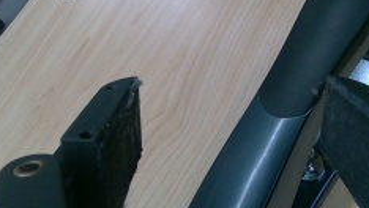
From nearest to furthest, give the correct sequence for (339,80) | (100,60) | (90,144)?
(90,144)
(339,80)
(100,60)

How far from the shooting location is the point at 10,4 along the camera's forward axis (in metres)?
1.812

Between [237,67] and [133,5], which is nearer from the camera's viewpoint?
[237,67]

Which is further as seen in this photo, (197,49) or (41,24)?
(41,24)

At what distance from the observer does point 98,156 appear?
7.2cm

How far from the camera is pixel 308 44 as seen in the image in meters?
0.155

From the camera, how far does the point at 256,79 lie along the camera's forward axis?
0.904ft

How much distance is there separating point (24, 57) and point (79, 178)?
16.87 inches

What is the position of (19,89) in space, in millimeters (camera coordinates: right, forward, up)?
(-202, 425, 19)

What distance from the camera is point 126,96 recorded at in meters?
0.092

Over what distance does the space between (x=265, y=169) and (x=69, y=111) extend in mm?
265

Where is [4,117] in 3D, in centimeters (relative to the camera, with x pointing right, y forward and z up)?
(-21.4, 41.4, -1.5)

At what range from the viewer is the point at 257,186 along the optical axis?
149mm

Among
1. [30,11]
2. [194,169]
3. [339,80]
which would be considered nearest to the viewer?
[339,80]

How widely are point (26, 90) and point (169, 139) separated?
0.222 metres

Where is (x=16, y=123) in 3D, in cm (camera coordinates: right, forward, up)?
(-19.1, 39.7, -2.2)

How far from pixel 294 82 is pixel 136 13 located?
0.268 metres

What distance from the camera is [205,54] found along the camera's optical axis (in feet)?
1.021

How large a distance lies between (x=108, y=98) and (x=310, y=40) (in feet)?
0.346

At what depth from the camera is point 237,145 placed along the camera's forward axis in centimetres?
16.0

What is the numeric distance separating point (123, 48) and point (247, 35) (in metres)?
0.139

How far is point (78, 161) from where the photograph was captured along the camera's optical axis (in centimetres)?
7.2

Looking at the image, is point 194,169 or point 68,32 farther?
point 68,32
